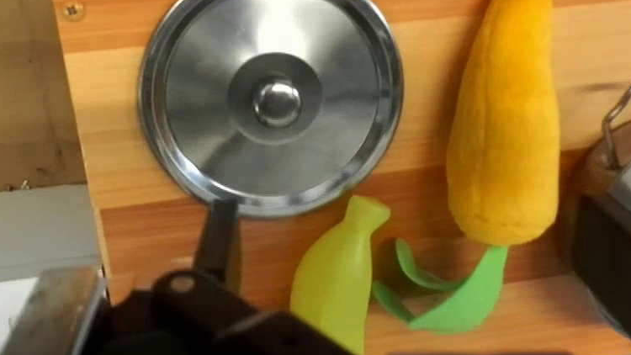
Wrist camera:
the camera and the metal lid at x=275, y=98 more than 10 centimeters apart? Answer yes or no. yes
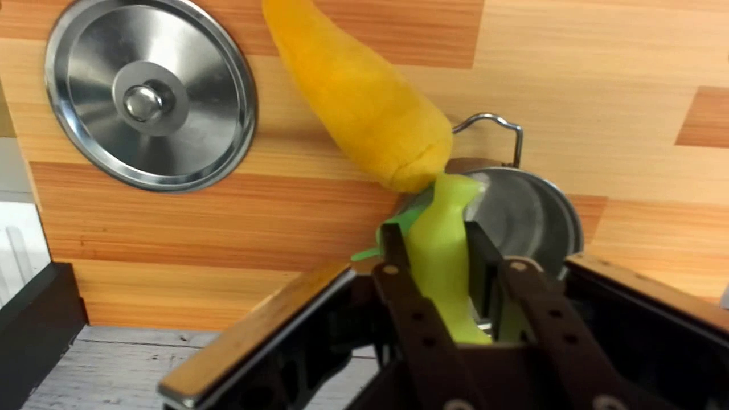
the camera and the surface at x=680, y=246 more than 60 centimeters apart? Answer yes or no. no
